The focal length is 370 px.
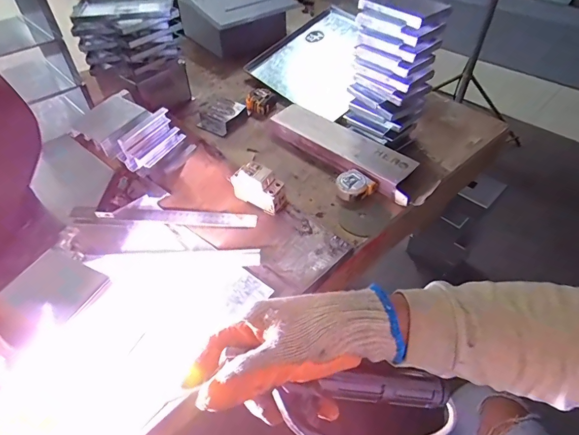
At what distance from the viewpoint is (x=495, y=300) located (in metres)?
0.311

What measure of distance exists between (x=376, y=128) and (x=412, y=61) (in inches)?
5.33

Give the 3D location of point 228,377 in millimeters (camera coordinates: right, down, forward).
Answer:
(-44, 114, 262)

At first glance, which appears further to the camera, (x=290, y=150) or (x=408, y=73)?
(x=290, y=150)

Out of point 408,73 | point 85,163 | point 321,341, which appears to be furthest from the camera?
point 85,163

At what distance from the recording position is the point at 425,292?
1.039 feet

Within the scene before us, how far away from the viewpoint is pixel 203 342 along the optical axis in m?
0.478

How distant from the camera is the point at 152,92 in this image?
3.141ft

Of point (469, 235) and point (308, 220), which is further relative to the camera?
point (469, 235)

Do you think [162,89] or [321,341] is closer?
[321,341]

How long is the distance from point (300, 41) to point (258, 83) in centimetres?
18.6

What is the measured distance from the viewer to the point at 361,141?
2.327 feet

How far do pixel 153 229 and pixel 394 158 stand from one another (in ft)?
1.431

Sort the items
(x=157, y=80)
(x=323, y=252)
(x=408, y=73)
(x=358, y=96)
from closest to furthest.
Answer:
1. (x=323, y=252)
2. (x=408, y=73)
3. (x=358, y=96)
4. (x=157, y=80)

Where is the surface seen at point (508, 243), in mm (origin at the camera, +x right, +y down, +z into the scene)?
(738, 87, 1246)

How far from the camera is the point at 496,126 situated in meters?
0.830

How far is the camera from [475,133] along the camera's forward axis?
817 millimetres

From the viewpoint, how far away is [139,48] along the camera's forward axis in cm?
82.4

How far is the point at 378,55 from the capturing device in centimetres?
64.0

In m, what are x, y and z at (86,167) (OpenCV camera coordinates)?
(-0.457, -0.113, 0.836)

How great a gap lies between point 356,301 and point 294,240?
11.08 inches

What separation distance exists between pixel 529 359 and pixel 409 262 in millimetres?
1022

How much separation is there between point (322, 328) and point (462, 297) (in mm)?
128
